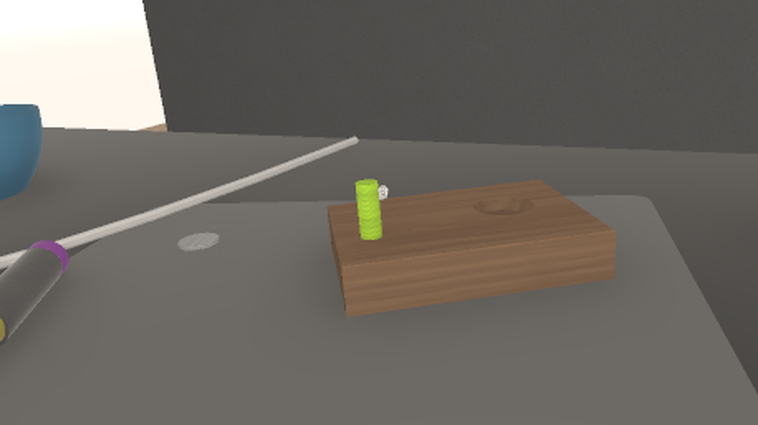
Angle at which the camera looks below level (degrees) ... 18 deg
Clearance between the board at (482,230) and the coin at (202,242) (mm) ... 60 millimeters
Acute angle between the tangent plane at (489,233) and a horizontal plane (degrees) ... 0 deg
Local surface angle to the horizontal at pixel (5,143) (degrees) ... 80 deg
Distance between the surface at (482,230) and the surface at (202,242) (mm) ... 144 millimeters
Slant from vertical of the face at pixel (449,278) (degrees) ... 0 deg
